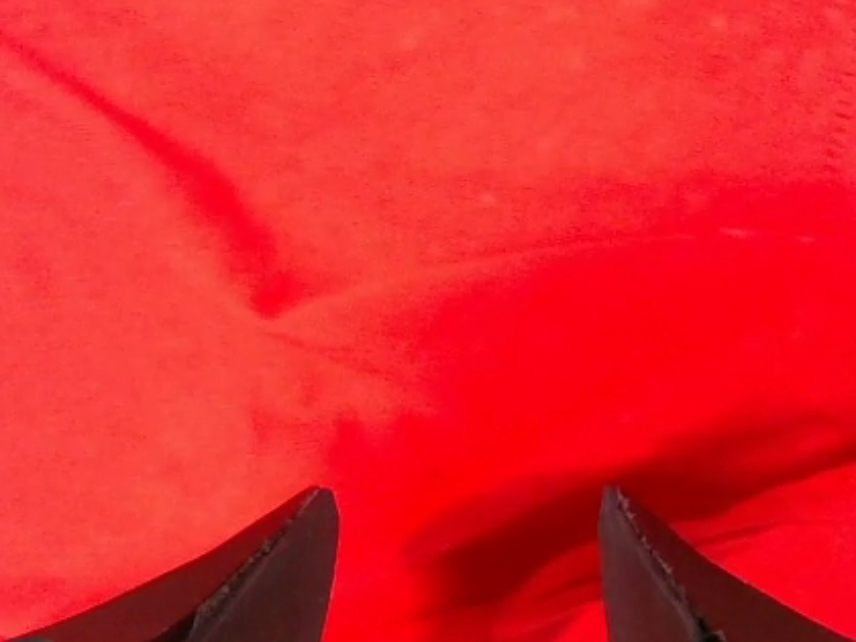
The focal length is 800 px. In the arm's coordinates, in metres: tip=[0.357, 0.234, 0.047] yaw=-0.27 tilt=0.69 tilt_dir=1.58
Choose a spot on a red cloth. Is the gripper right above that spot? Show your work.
Red cloth: at (455, 225)
Spot straight below the gripper: (499, 469)
Offset right in the picture ≈ -0.010 m
Offset up in the picture ≈ 0.051 m
Picture right, in the arm's axes = (cos(yaw), sin(yaw)) = (cos(-0.27), sin(-0.27)) = (0.964, -0.267)
Picture up, in the arm's axes = (-sin(yaw), cos(yaw)) = (0.267, 0.964)
Move = offset right × picture right + offset up × picture up = -0.010 × (0.964, -0.267) + 0.051 × (0.267, 0.964) = (0.004, 0.052) m
Goal = tip + move = (0.357, 0.234) + (0.004, 0.052) = (0.361, 0.286) m
Distance to move = √(0.004² + 0.052²) = 0.052 m
Lined up (within 0.02 m)? 0.052 ≥ 0.02, so no
